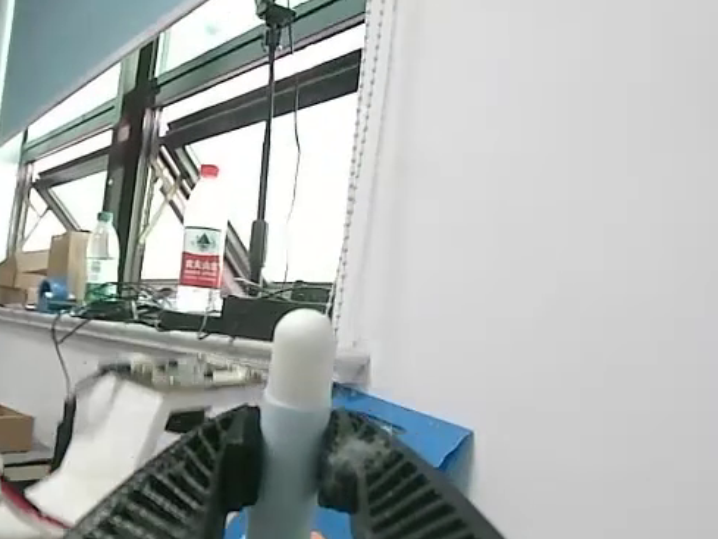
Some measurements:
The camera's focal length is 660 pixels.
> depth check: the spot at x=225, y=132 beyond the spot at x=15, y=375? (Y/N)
N.
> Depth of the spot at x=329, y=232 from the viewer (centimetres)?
Close to 93 centimeters.
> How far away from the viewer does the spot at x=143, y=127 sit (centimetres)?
Roughly 144 centimeters from the viewpoint.
